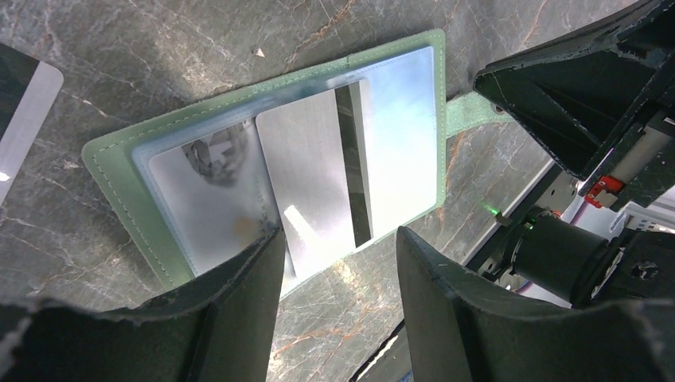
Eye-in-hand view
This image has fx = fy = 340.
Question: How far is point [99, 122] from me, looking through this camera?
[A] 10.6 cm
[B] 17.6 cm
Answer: A

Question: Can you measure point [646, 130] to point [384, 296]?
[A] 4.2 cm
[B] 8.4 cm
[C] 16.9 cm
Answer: C

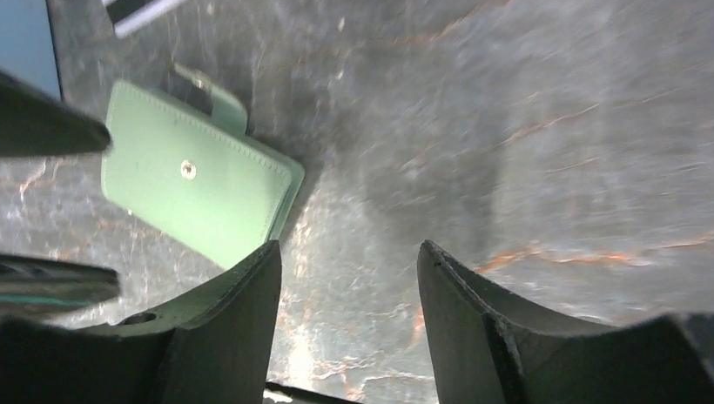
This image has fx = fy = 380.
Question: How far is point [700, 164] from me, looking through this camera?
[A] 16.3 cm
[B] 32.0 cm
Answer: A

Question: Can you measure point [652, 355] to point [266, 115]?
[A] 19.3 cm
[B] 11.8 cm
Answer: A

